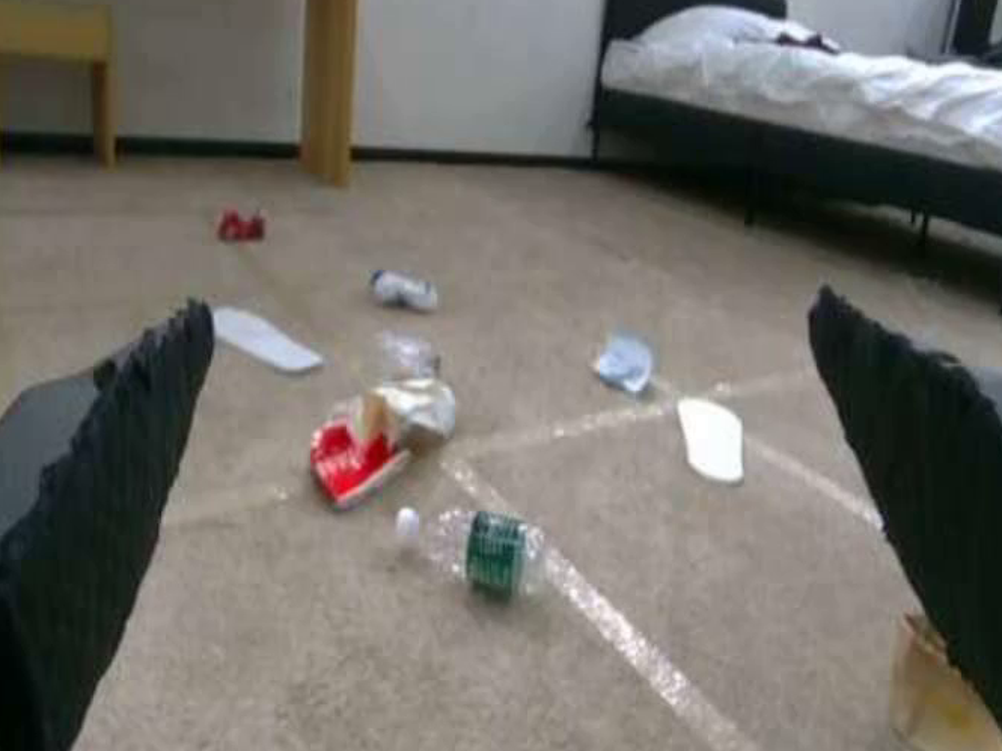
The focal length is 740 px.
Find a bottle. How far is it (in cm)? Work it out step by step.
Position in the image: (491, 551)
Edge pixels: (399, 514), (546, 575)
Apparent size = √((546 − 399)² + (575 − 514)²) = 159 px
Real size ≈ 18.3 cm
Distance from the camera = focal length × real size ÷ apparent size = 740 × 18.3 ÷ 159 = 85.2 cm
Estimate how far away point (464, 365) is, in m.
1.392
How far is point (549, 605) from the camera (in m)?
0.823
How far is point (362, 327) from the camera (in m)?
1.490
